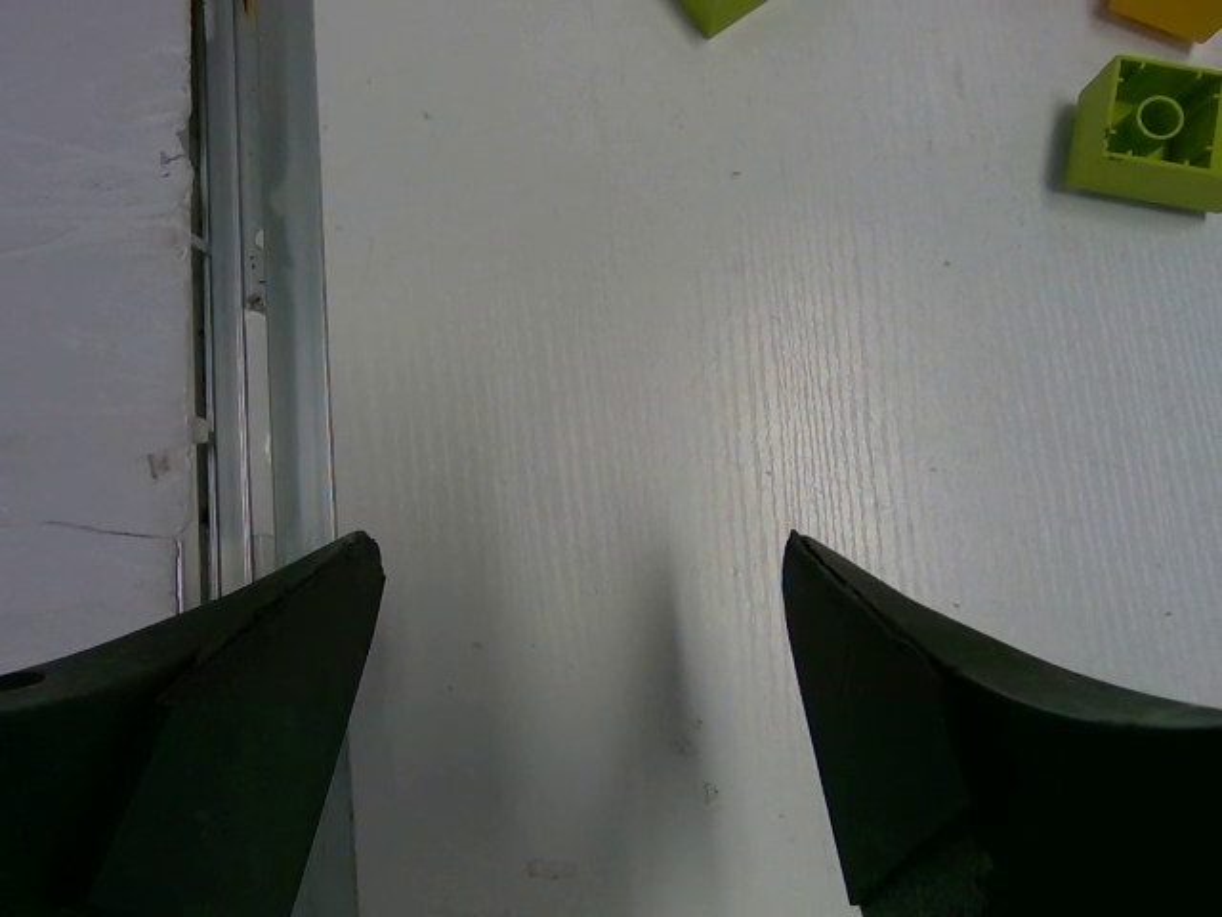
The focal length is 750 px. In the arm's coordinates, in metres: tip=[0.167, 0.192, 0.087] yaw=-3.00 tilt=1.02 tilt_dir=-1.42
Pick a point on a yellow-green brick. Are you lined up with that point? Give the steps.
Yellow-green brick: at (1148, 128)
Where the gripper would land if it went straight down: (592, 560)
Error right in the picture ≈ 0.166 m
Error up in the picture ≈ 0.130 m
Picture right, in the arm's axes = (cos(yaw), sin(yaw)) = (cos(-3.00), sin(-3.00)) = (-0.990, -0.141)
Picture up, in the arm's axes = (-sin(yaw), cos(yaw)) = (0.141, -0.990)
Move = error right × picture right + error up × picture up = 0.166 × (-0.990, -0.141) + 0.130 × (0.141, -0.990) = (-0.146, -0.152) m
New position = tip + move = (0.167, 0.192) + (-0.146, -0.152) = (0.021, 0.040) m
Length of the move = √((-0.146)² + (-0.152)²) = 0.211 m
Lined up (within 0.02 m)? 0.211 ≥ 0.02, so no
